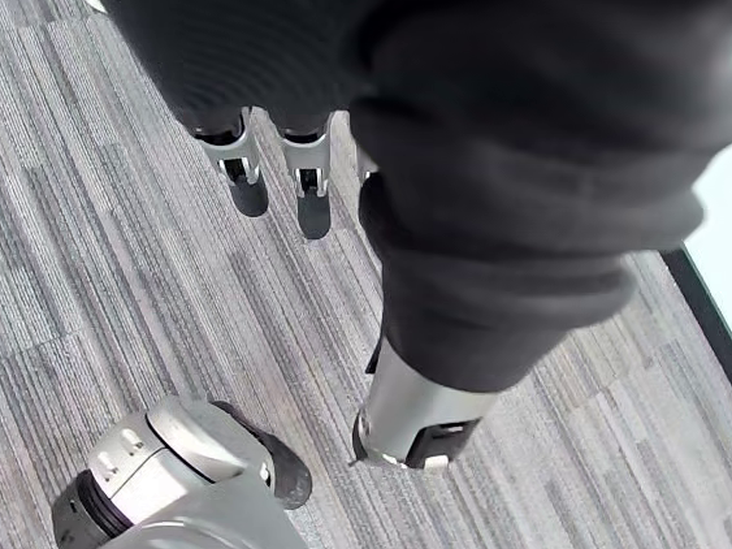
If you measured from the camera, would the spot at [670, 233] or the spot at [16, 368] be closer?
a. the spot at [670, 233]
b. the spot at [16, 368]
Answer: a
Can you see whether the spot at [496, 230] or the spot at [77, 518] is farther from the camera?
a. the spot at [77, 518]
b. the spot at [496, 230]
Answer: a
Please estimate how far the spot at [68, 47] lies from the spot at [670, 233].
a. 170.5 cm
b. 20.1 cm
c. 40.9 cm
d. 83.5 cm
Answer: d
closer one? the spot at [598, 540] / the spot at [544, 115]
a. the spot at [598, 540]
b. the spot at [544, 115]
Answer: b
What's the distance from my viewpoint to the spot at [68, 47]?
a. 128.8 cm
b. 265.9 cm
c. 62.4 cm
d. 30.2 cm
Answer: c
